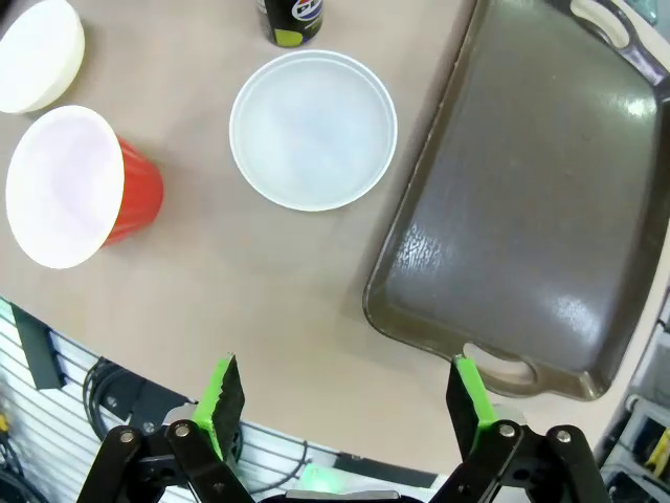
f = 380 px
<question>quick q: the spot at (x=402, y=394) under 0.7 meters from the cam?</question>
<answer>Yep</answer>
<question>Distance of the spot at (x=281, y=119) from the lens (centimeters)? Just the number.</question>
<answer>28.2</answer>
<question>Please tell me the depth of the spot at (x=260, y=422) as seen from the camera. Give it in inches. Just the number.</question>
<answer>12.4</answer>
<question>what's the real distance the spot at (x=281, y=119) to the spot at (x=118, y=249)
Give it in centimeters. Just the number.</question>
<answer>17.6</answer>
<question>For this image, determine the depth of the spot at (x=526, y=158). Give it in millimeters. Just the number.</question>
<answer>299</answer>
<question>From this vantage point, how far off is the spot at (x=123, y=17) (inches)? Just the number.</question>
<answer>10.3</answer>
